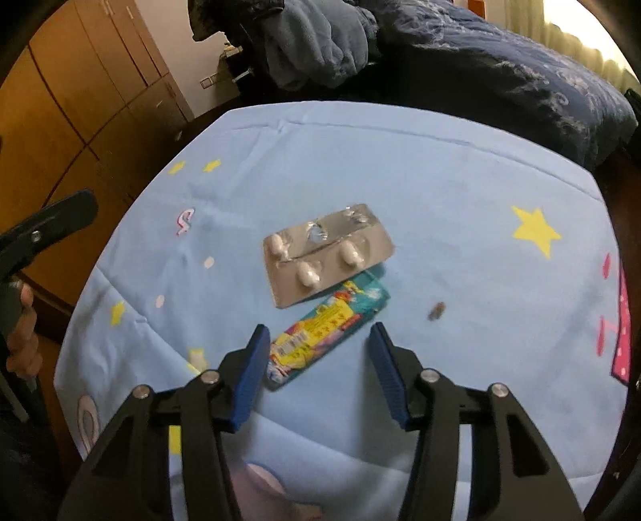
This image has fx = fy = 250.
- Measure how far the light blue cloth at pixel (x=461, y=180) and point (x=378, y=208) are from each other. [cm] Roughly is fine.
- roughly 8 centimeters
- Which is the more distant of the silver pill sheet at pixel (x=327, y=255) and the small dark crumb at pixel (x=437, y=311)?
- That's the silver pill sheet.
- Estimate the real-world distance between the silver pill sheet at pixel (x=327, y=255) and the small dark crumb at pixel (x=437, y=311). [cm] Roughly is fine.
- It's about 7 centimeters.
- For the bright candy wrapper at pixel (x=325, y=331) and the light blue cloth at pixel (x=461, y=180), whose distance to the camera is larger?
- The light blue cloth, I'd say.
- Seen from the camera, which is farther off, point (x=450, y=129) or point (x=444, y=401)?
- My answer is point (x=450, y=129).
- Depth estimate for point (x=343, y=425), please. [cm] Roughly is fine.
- Roughly 10 centimeters.
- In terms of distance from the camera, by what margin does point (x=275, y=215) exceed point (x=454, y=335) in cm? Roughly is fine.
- Estimated 7 centimeters.
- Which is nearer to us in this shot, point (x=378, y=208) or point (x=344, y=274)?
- I'd say point (x=344, y=274).
